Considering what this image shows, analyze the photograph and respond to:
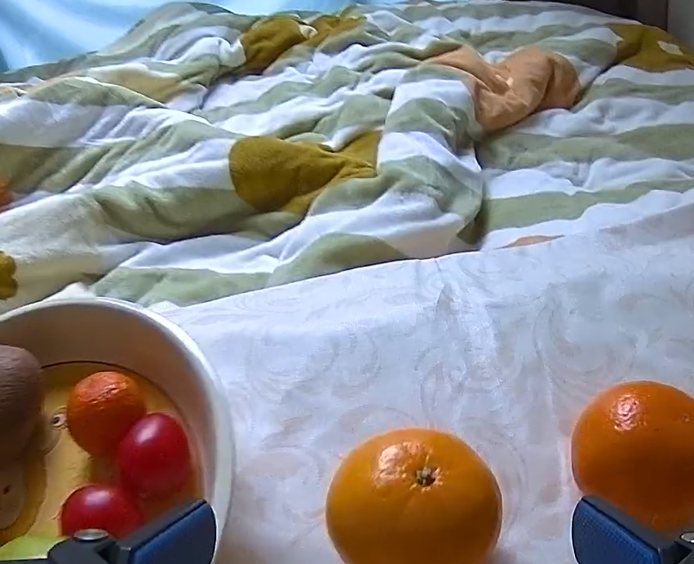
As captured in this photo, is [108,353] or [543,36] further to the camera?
[543,36]

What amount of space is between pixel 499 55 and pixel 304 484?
0.879 m

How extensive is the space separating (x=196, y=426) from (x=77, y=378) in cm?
7.8

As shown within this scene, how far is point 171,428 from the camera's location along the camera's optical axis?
221 mm

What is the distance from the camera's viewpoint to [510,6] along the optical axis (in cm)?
109.8

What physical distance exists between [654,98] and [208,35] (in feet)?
2.420

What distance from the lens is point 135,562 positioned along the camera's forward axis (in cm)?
10.0

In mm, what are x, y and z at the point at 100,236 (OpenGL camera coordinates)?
(-272, 56, -635)

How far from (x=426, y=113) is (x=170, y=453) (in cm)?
56.0

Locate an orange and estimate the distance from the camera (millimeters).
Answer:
(414, 511), 170 millimeters

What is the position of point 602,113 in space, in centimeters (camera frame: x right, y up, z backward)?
(34.4, 24.1, -76.7)

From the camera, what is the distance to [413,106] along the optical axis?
69.7 centimetres

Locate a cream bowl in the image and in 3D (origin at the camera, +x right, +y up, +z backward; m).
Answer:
(218, 417), at (-0.046, -0.048, -0.211)

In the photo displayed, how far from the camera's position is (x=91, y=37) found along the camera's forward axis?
128.8 centimetres

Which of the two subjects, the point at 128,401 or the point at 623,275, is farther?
the point at 623,275

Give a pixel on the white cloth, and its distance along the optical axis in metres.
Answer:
(475,335), 0.271 metres

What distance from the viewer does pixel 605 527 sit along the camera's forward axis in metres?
0.111

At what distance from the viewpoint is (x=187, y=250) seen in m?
0.635

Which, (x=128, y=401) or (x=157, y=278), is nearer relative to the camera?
(x=128, y=401)

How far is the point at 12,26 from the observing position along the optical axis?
4.017 ft
